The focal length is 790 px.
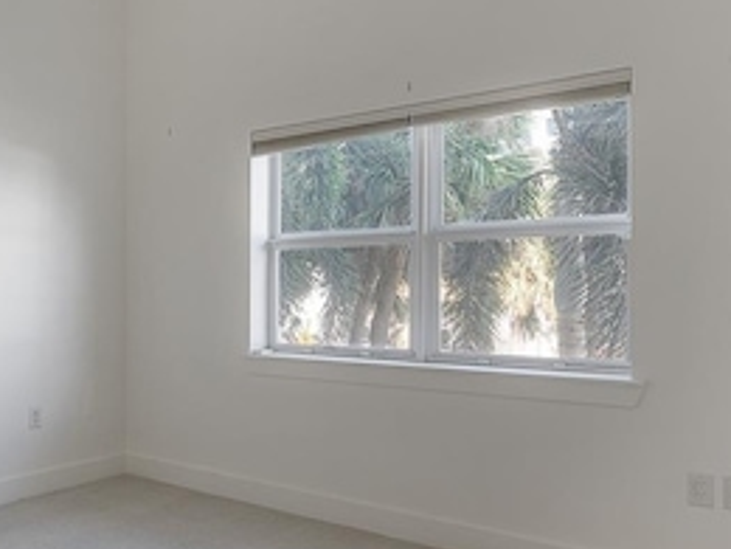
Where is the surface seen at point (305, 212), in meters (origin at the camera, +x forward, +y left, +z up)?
(4.03, 0.33, 0.31)

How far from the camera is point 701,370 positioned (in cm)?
302

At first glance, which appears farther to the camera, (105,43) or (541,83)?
(105,43)

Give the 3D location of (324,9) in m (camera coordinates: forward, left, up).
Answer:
(3.81, 0.22, 1.23)

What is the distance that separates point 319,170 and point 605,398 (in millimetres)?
1684

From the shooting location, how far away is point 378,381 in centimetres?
361

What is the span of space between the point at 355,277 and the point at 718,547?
1.77m

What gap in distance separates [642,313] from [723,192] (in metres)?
0.47

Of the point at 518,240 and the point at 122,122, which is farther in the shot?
the point at 122,122

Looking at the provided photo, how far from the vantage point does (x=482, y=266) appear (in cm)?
353

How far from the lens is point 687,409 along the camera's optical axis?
9.95 ft

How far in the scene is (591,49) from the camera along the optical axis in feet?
10.6

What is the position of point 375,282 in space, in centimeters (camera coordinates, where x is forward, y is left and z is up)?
(380, -1, -5)

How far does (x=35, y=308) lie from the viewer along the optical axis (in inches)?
152

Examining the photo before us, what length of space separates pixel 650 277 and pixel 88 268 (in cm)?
273

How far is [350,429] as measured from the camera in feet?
12.1

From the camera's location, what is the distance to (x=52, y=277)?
3960mm

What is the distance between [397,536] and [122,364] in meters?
1.87

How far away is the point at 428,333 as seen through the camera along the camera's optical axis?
142 inches

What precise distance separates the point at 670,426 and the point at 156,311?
256 centimetres
